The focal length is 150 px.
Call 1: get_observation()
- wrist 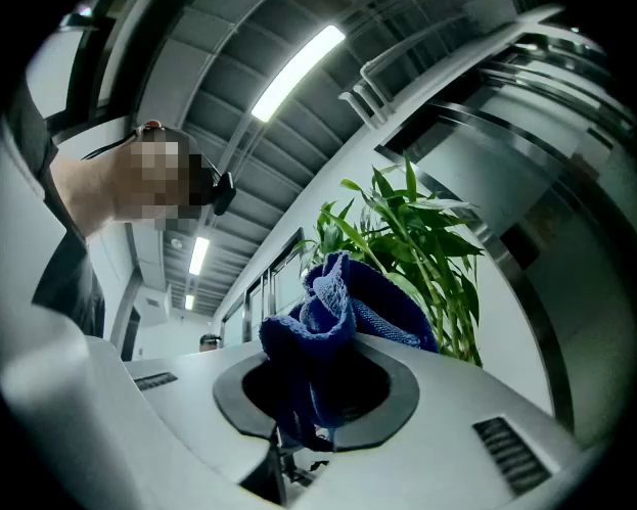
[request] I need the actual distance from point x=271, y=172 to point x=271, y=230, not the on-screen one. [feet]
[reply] 3.7 feet
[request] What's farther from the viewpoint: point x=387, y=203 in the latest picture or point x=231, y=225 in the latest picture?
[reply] Point x=231, y=225 in the latest picture
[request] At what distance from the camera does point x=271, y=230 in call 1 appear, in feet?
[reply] 9.2 feet
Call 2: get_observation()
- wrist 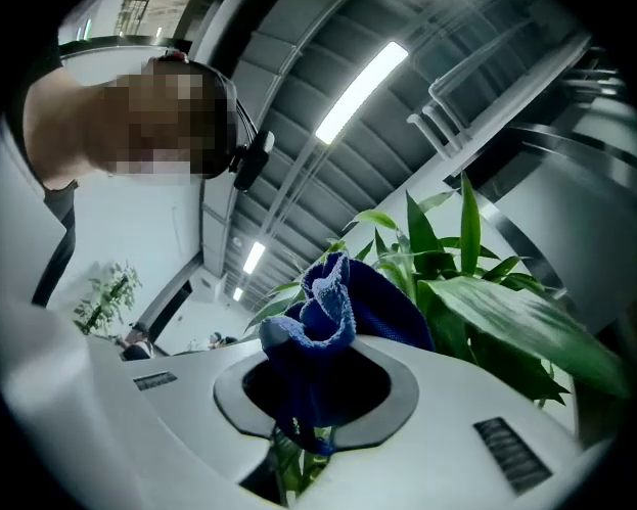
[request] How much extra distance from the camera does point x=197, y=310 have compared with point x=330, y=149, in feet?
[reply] 9.6 feet
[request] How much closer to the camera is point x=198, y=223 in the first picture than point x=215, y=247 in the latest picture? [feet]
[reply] 3.0 feet
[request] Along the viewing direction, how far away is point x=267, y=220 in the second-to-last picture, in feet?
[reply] 8.6 feet
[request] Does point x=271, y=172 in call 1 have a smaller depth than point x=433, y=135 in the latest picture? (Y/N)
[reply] N
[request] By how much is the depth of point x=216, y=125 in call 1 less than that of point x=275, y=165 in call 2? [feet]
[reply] 2.2 feet
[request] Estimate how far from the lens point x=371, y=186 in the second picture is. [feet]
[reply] 6.1 feet
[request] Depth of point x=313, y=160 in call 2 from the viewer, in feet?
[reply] 6.0 feet
